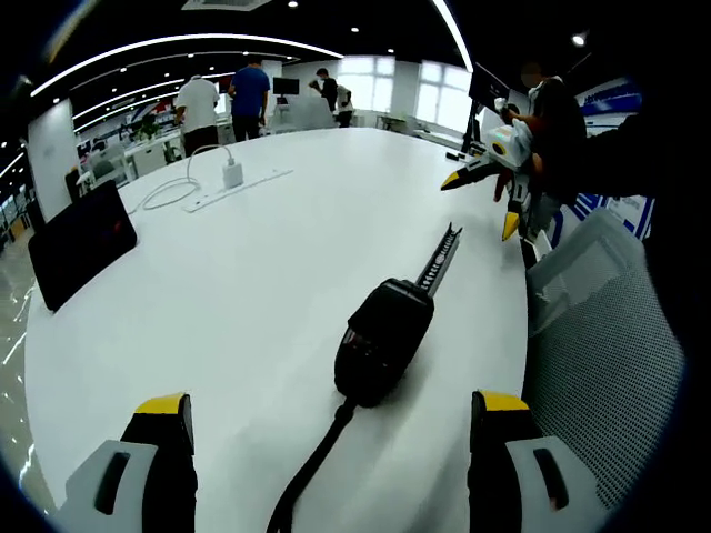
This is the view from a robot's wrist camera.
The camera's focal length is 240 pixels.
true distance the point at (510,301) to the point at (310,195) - 40.5 centimetres.
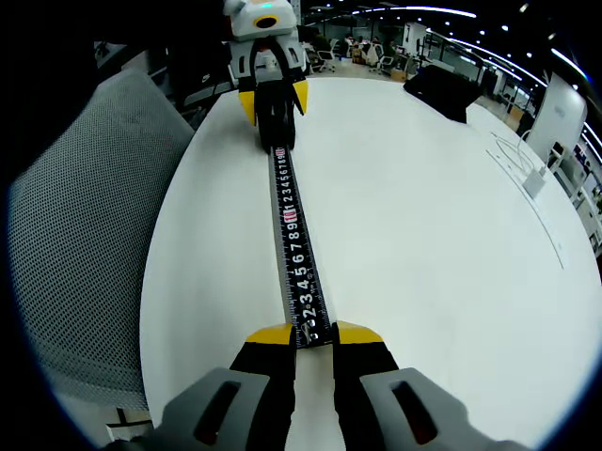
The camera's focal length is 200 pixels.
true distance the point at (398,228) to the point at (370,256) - 4.1 centimetres.
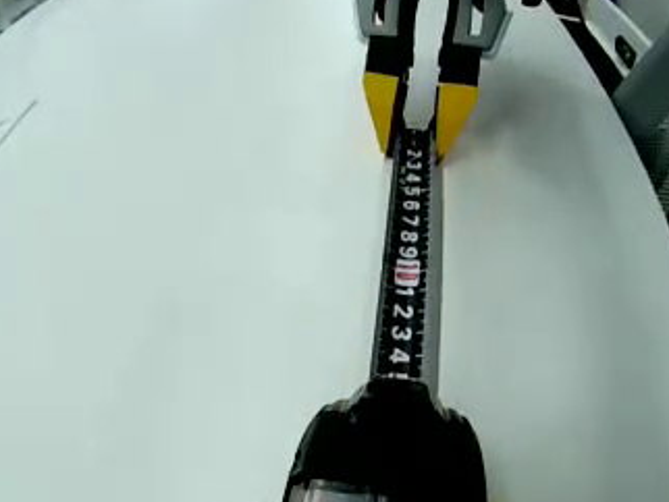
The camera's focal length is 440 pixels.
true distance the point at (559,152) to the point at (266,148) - 18.7 centimetres.
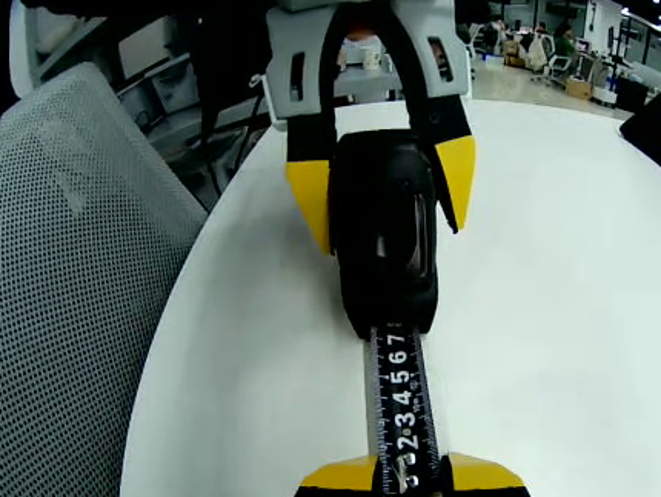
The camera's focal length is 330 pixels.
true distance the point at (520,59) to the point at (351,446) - 547.8 centimetres.
